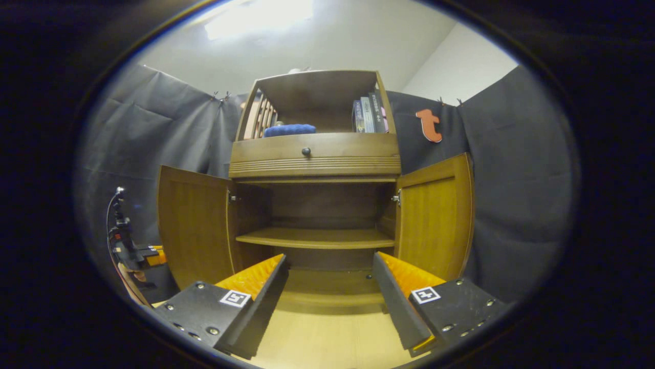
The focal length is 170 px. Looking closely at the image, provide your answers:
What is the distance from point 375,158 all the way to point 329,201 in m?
0.423

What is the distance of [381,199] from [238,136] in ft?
2.146

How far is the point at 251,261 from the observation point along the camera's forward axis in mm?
554

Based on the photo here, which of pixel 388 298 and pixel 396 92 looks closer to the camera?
pixel 388 298

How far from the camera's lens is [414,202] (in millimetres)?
362

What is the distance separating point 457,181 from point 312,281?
29.43 inches

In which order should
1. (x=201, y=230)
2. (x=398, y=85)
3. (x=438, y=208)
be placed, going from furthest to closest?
(x=398, y=85) > (x=201, y=230) > (x=438, y=208)

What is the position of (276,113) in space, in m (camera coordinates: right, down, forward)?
(-0.328, -0.540, 0.906)

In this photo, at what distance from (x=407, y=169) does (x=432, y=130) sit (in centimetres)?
39.0

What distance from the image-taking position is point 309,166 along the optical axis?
47.4 centimetres

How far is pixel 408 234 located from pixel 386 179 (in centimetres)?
19.4

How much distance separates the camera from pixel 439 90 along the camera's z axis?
3.811ft

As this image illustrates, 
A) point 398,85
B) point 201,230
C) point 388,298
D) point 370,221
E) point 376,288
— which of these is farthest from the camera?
point 398,85

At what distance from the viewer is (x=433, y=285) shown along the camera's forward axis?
7.5 centimetres

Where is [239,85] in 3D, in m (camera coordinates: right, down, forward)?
(-1.145, -1.515, 1.506)

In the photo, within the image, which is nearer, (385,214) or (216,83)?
(385,214)

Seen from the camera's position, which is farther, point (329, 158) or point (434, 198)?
point (329, 158)

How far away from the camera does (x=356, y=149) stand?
0.475 meters

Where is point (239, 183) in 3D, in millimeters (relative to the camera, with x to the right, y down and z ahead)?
(-311, -21, 522)

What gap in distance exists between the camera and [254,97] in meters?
0.606

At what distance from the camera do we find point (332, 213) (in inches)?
32.39

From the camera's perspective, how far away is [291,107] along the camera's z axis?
0.884m

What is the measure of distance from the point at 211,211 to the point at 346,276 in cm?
69.6
